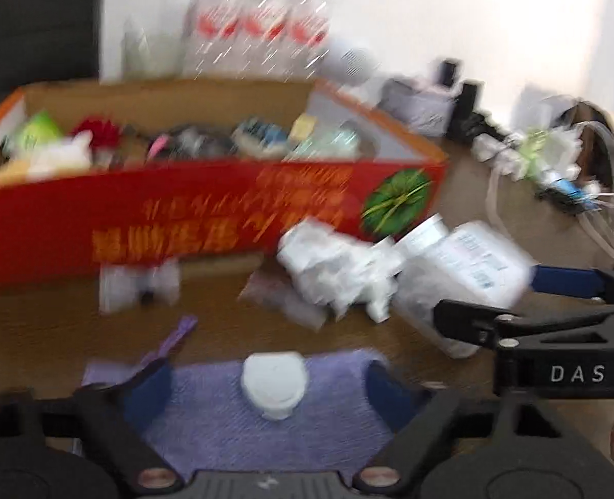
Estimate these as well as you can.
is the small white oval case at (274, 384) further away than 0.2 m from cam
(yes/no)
no

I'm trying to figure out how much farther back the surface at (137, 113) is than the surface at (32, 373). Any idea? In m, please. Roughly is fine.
0.21 m

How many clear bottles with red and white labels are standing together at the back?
Three bottles.

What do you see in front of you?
I see a cluttered brown tabletop with an open cardboard box of assorted items, crumpled white tissue, a plastic container, and a small white object on a cloth between my gripper's fingers, with another gripper reaching in from the right.

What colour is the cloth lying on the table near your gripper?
The cloth is purple.

